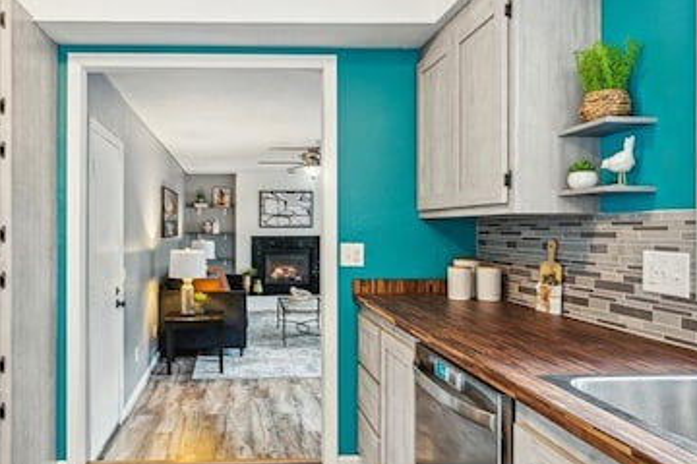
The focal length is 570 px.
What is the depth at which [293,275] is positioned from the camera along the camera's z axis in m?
9.14

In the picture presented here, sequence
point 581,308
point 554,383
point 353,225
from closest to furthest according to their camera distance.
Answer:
point 554,383
point 581,308
point 353,225

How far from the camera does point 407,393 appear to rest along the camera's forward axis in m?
2.11

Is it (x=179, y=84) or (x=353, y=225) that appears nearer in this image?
(x=353, y=225)

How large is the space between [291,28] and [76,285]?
1.63m

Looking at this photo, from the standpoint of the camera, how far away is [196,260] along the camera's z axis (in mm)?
5260

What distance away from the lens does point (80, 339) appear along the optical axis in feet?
8.89

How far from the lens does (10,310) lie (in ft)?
6.83

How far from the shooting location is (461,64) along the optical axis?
257 centimetres

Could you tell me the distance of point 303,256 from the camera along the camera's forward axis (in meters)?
9.20

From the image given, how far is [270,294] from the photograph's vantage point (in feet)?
29.5

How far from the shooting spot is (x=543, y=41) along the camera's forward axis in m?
2.21

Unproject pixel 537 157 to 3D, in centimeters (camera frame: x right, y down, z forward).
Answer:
(65, -26, 219)

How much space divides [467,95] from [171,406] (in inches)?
118

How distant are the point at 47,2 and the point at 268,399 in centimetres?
307

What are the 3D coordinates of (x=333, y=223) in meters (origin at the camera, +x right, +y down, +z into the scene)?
(-0.09, -0.04, 3.00)

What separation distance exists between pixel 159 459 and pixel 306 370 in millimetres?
2356

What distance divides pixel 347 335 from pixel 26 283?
62.0 inches

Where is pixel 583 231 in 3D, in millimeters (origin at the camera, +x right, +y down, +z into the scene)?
(860, 2, 2319)

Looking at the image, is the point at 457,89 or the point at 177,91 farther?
the point at 177,91

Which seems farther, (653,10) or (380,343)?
(380,343)

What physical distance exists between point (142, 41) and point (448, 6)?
1.44 metres

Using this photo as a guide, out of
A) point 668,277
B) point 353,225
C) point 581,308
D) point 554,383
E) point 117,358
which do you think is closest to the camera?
point 554,383
